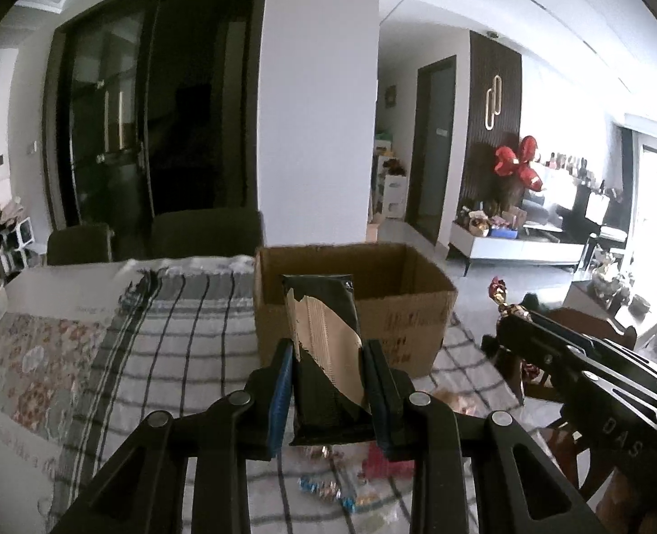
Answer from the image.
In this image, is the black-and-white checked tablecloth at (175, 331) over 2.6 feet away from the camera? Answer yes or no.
No

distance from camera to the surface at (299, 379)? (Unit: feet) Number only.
0.4

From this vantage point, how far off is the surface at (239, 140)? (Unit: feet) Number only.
4.3

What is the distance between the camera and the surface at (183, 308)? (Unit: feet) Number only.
1.6

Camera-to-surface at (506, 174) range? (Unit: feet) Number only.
6.9

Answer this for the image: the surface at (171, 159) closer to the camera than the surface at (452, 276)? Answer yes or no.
Yes

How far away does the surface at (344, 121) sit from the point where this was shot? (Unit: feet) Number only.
4.2

